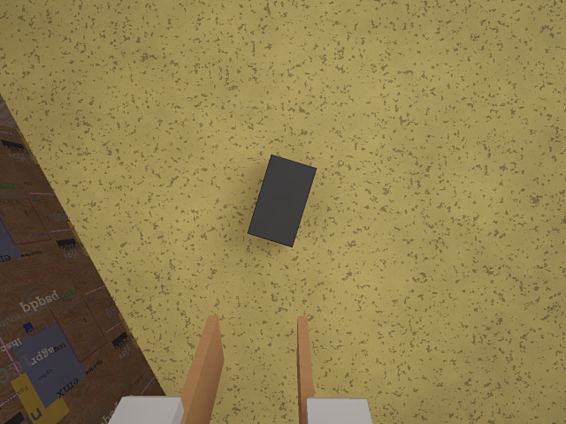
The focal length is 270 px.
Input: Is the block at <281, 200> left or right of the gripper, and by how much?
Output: 0.6cm right
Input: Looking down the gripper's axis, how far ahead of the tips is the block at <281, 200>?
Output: 10.6cm
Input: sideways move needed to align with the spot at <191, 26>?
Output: 6.4cm left
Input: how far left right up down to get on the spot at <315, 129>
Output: 3.1cm right / 5.2cm up
